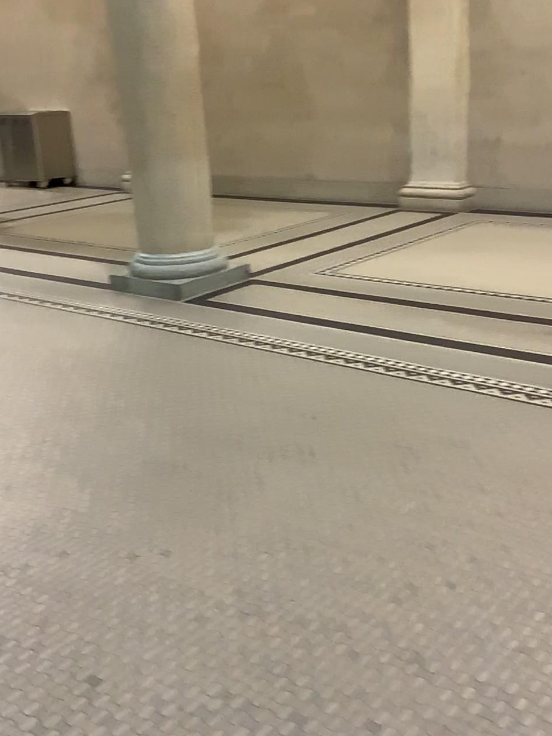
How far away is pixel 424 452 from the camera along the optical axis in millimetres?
3634

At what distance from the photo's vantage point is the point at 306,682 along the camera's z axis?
92.4 inches

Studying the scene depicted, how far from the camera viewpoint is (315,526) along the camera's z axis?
3104 mm

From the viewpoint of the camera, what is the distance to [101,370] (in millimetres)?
4799

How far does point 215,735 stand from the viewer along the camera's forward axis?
2.19 m

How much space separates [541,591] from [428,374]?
190 cm

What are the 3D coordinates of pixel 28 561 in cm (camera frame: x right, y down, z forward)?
(-79, 61, 298)

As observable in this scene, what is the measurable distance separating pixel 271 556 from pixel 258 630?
389 millimetres

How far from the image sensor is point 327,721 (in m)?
2.21

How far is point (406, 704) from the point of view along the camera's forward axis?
2250 mm

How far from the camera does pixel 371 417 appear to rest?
4.01 meters

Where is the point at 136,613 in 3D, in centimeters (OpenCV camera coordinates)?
(-40, 70, 267)

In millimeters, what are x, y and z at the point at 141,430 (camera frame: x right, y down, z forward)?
(-578, 269, 3987)

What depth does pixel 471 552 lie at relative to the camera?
2.89m
